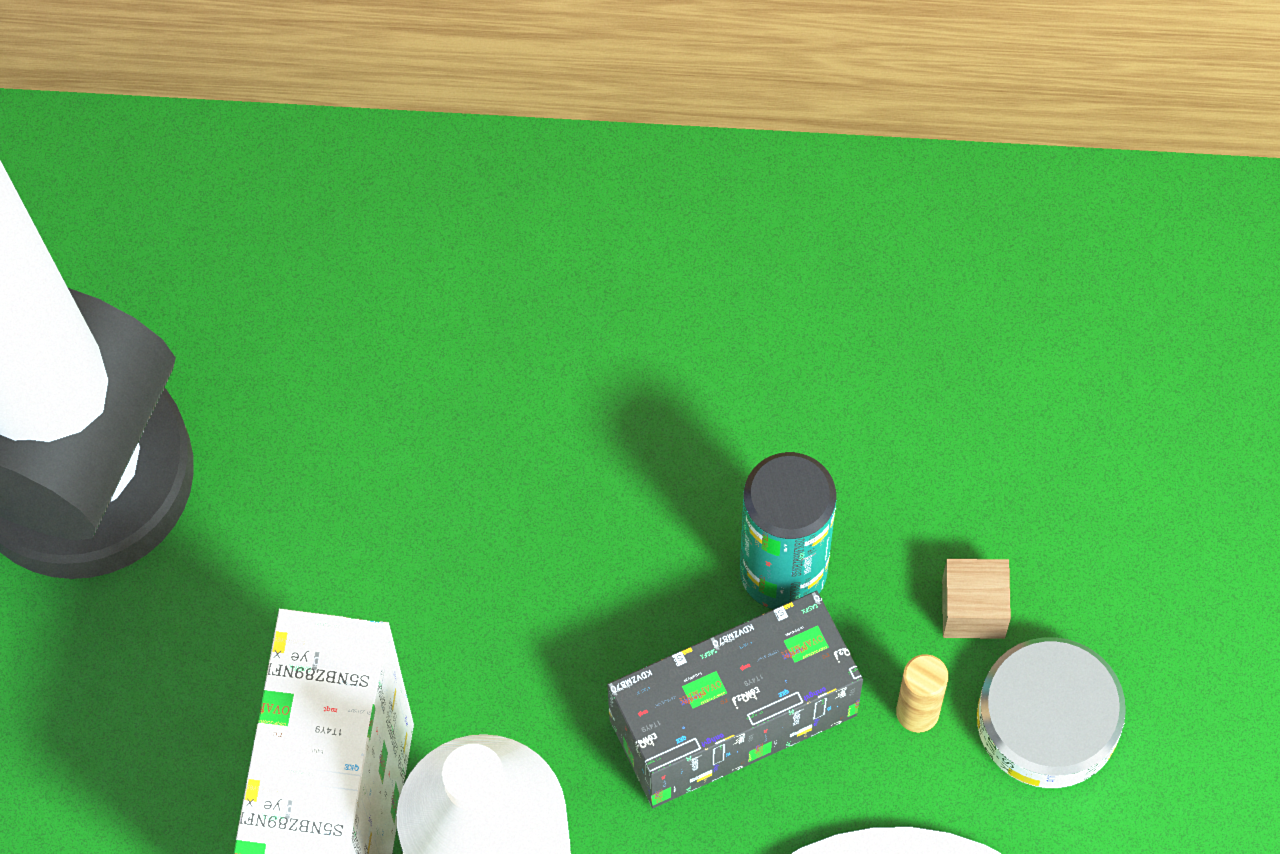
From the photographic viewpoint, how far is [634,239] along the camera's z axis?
6.928 ft

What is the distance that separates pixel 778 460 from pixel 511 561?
208mm

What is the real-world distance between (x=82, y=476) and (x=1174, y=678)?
0.657 m

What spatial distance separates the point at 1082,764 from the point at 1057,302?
12.30 inches

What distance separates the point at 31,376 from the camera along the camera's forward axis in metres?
1.832

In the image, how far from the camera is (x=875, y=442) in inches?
81.01

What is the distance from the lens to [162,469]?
79.45 inches

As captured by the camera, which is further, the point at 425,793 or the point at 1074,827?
the point at 1074,827

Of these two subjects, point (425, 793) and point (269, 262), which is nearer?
point (425, 793)

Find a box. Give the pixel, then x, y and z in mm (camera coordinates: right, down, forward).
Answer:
[734,699], at (54, 157, 1920)

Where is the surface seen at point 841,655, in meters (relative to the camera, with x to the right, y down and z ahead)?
(0.117, 0.132, 1.929)

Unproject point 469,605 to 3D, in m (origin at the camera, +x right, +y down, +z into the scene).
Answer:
(-0.103, 0.108, 2.020)

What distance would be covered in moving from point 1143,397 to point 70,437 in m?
0.658

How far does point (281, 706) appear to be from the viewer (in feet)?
5.899

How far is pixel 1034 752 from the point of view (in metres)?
1.945

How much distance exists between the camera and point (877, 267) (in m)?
2.102

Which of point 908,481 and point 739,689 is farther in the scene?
point 908,481

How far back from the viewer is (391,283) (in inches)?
82.75
